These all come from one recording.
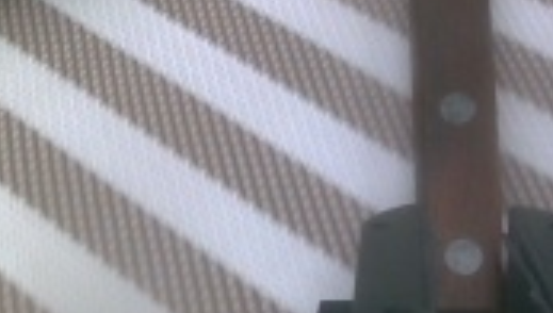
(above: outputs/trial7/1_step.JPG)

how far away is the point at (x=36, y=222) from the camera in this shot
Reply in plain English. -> The camera is 12.6 centimetres from the point at (x=36, y=222).
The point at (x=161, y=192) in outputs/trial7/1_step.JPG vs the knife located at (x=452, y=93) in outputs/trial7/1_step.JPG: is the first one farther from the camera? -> yep
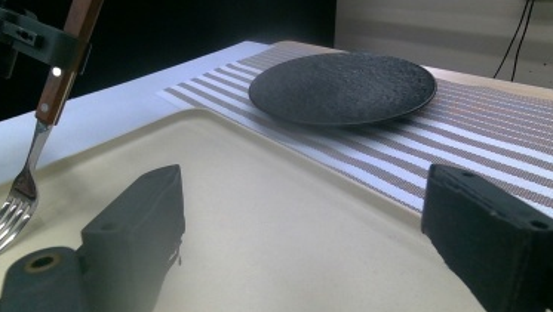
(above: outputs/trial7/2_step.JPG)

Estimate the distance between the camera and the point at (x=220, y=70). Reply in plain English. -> 50.8 centimetres from the camera.
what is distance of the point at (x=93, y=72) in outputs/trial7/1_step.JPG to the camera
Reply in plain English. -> The camera is 14.0 centimetres from the point at (x=93, y=72) in outputs/trial7/1_step.JPG.
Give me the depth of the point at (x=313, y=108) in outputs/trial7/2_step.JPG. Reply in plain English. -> I'd estimate 35.2 centimetres.
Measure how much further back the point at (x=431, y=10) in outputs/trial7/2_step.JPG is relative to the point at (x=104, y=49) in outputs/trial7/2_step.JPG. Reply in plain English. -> By about 62.4 centimetres.
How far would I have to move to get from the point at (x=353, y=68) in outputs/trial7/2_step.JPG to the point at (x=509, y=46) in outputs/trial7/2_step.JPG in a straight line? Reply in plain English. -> About 109.0 centimetres.
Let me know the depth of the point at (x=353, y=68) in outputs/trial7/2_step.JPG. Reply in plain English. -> 42.9 centimetres from the camera.
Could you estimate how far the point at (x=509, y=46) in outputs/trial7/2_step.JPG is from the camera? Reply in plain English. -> Close to 117.6 centimetres.
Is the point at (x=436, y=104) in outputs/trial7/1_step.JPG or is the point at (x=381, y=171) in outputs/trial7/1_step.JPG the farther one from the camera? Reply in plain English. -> The point at (x=381, y=171) in outputs/trial7/1_step.JPG, it's more distant.
